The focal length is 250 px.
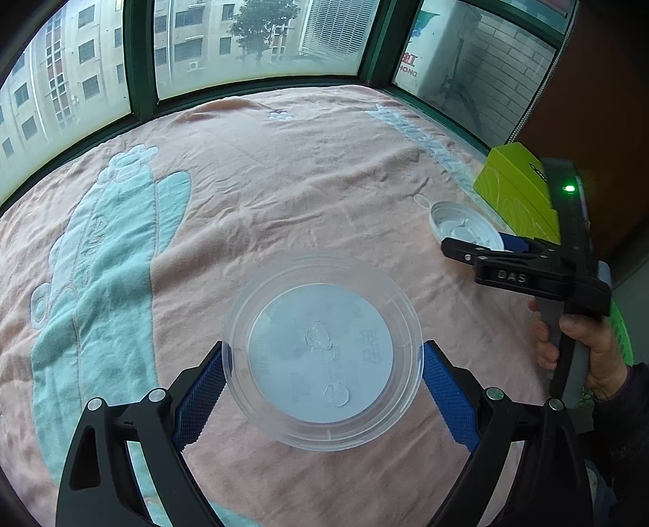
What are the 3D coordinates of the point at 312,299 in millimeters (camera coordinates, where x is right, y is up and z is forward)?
(-6, -11, 121)

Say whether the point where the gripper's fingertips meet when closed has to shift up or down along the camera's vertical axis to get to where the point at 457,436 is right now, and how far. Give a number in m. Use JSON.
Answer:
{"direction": "down", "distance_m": 0.023}

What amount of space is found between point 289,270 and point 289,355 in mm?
42

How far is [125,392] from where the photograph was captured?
0.125m

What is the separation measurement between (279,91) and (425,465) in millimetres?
631

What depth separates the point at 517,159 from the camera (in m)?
0.270

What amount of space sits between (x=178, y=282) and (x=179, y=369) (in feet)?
0.230

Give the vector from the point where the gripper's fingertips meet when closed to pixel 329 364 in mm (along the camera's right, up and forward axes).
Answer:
(3, -6, -20)

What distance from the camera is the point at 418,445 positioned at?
0.144m

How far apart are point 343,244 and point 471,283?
14.5 centimetres

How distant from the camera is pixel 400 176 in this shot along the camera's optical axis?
30.9 cm

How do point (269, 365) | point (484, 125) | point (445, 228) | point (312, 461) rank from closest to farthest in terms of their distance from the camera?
point (269, 365)
point (312, 461)
point (445, 228)
point (484, 125)

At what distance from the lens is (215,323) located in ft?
0.555

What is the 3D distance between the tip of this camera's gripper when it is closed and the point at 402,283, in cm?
11.5

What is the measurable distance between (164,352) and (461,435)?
0.606ft

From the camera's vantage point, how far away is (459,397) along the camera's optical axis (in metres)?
0.072

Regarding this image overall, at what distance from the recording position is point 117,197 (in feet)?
0.693

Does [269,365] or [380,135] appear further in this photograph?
[380,135]

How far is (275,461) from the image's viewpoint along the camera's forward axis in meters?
0.127

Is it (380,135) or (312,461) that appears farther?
(380,135)

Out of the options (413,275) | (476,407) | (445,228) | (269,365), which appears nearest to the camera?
(476,407)

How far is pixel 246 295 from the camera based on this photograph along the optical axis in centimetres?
12.1

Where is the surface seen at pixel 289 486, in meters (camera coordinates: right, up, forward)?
(-0.022, -0.137, 0.119)

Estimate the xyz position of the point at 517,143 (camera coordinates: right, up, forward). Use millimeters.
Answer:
(358, 245, 306)

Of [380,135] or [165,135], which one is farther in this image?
[380,135]

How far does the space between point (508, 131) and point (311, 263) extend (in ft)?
3.916

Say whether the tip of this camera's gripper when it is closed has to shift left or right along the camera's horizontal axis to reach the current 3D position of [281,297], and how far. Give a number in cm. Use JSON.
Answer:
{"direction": "left", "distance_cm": 2.0}
